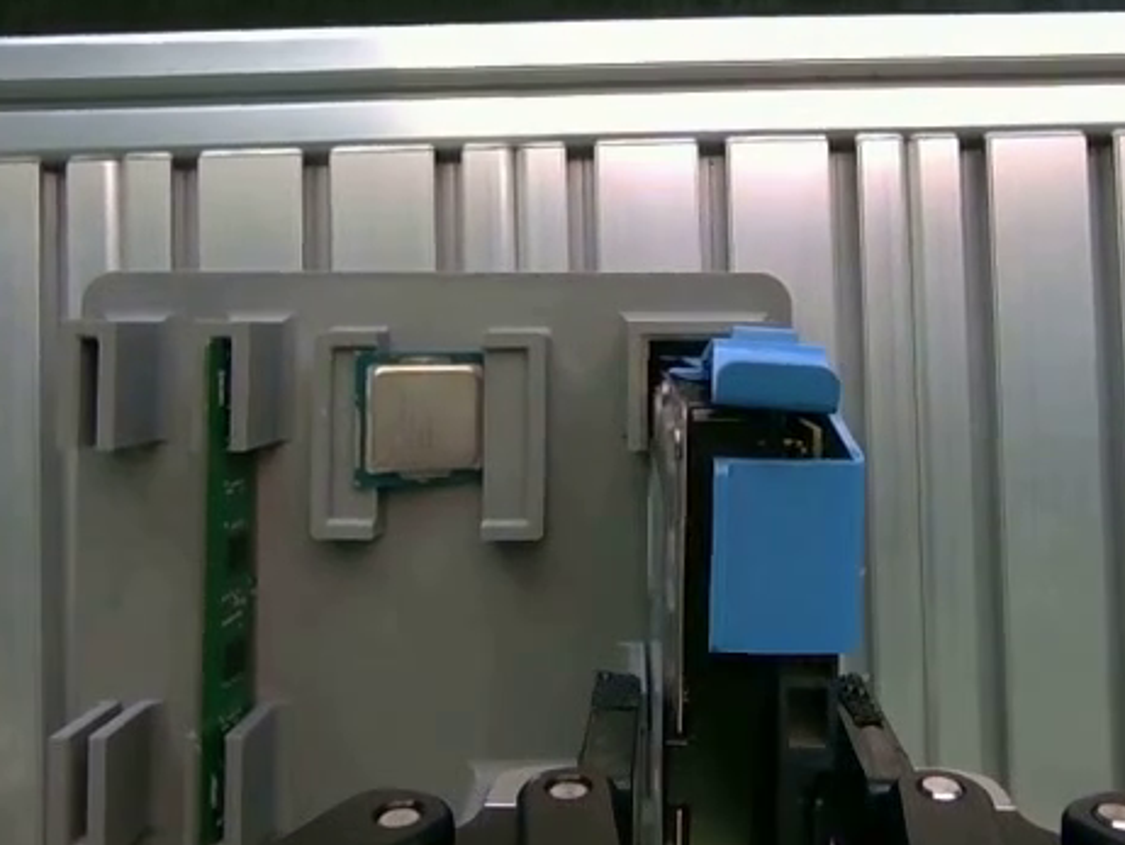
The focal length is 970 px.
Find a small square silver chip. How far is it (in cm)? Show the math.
Location: (422, 420)
Edge pixels: (424, 361), (424, 478)
Size in pixels = 478 − 361 = 117 px
Real size ≈ 3.2 cm
Distance from the camera = focal length × real size ÷ size in pixels = 970 × 3.2 ÷ 117 = 26.5 cm
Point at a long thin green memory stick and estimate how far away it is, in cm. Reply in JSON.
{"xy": [222, 578], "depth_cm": 25.3}
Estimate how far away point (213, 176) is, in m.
0.283
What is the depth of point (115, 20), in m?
1.100
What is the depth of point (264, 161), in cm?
28.3
